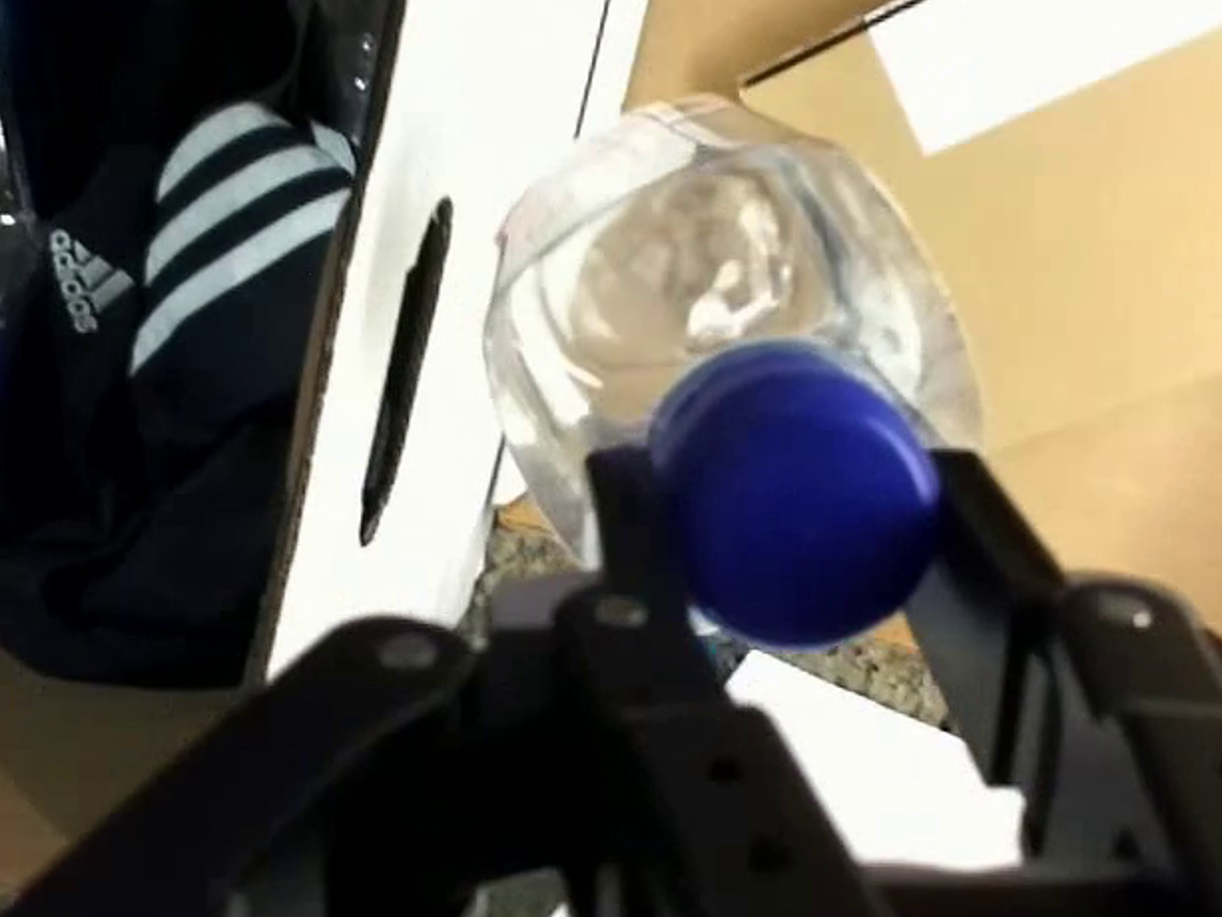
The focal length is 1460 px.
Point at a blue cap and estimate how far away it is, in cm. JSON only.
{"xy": [786, 447], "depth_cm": 14.8}
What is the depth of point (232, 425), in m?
0.46
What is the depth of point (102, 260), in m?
0.46
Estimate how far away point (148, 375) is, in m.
0.47
